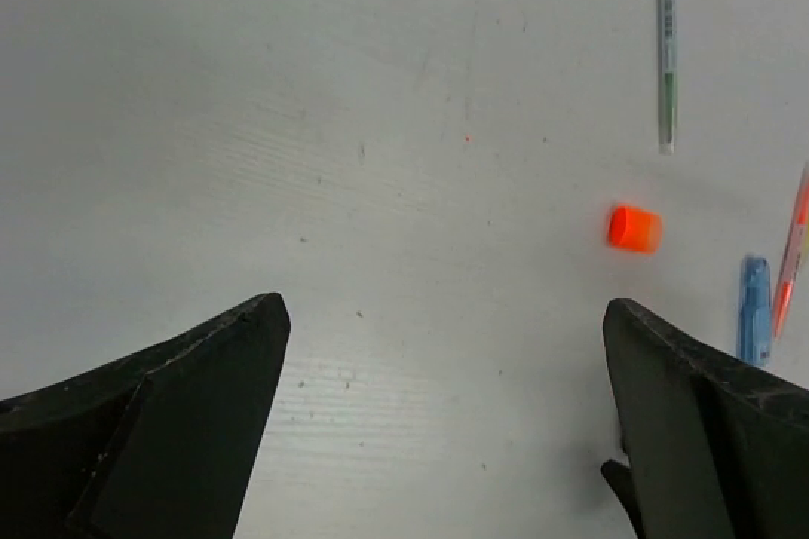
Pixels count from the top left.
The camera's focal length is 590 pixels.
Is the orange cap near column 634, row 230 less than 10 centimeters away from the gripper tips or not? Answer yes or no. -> No
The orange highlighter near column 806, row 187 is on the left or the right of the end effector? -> Easy: right.
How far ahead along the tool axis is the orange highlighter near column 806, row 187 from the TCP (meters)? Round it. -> 0.26 meters or so.
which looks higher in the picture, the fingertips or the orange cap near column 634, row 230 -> In the picture, the orange cap near column 634, row 230 appears higher than the fingertips.
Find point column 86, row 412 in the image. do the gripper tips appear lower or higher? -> The gripper tips are higher in the image.
